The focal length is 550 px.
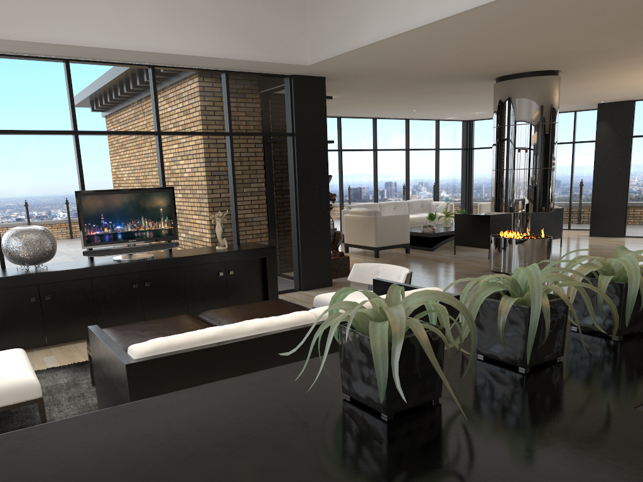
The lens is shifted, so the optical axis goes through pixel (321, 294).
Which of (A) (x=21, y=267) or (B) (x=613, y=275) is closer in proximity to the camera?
(B) (x=613, y=275)

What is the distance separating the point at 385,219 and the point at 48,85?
6001mm

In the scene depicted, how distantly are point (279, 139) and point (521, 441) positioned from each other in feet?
21.4

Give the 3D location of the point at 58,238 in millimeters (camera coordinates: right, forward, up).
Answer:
(-2740, 5766, 582)

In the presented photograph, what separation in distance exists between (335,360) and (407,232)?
9.25 meters

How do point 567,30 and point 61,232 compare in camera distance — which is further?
point 61,232

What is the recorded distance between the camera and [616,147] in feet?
37.1

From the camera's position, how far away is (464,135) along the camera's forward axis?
1421 centimetres

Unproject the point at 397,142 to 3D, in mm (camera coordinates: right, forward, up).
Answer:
(1782, 13053, 3565)

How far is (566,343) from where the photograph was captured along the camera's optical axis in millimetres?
1395

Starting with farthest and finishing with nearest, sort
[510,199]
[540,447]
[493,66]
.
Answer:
[510,199], [493,66], [540,447]

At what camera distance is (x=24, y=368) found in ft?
10.9

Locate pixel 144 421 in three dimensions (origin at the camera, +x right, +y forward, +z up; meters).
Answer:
(-0.33, 1.04, -0.24)

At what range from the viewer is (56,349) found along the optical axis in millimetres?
5217

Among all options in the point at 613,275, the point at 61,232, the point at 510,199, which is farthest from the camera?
the point at 510,199

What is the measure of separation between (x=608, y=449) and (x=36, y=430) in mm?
985

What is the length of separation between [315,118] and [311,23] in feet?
4.01

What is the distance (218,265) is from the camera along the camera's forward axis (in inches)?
238

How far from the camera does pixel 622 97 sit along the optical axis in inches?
415

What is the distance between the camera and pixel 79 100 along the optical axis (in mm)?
5675

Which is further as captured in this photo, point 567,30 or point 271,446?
point 567,30

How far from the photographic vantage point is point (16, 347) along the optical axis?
508 centimetres

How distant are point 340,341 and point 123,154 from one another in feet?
18.4
